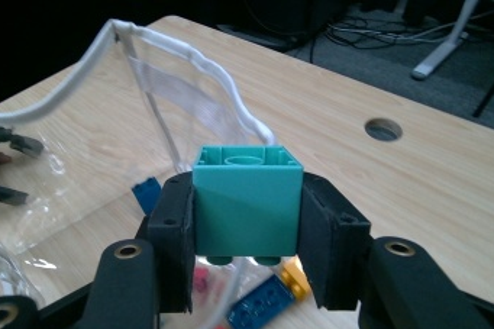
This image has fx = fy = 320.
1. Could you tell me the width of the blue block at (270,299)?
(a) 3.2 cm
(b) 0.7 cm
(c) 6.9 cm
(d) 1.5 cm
a
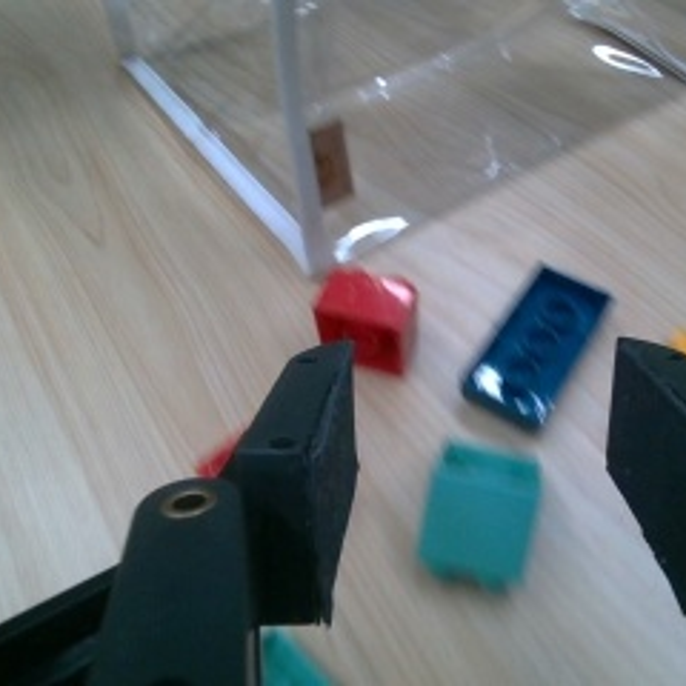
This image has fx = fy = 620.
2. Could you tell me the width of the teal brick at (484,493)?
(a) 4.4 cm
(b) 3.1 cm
b
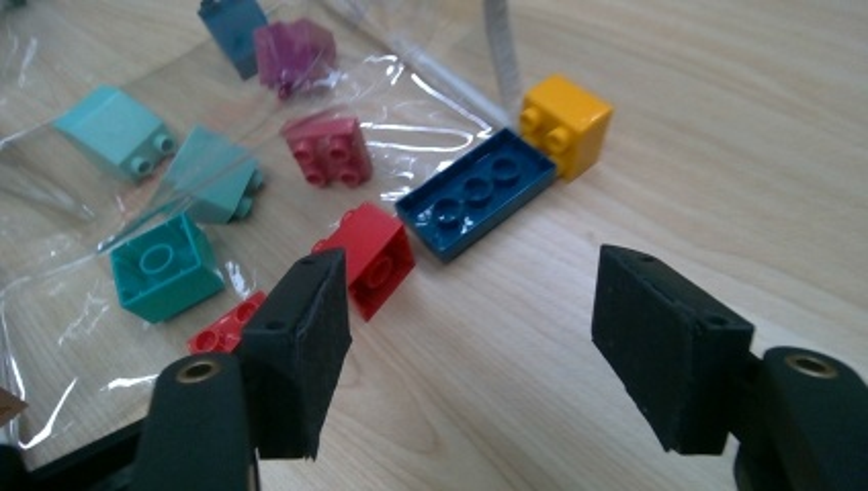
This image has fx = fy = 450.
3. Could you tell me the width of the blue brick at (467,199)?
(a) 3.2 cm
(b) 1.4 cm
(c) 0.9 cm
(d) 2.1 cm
a
